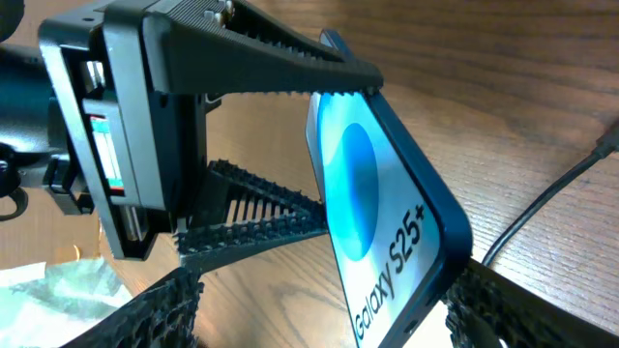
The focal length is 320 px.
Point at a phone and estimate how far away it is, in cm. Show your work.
Pixel: (387, 193)
Opposite edges: (366, 93), (422, 321)
Span in pixels = √((422 − 366)² + (321 − 93)²) = 235 px
Physical span ≈ 7.6 cm
Depth = focal length × physical span ÷ span in pixels = 320 × 7.6 ÷ 235 = 10.3 cm
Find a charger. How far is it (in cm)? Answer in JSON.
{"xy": [548, 194], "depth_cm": 16.9}
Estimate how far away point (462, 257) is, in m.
0.072
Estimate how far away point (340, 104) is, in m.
0.141
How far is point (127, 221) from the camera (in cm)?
12.4
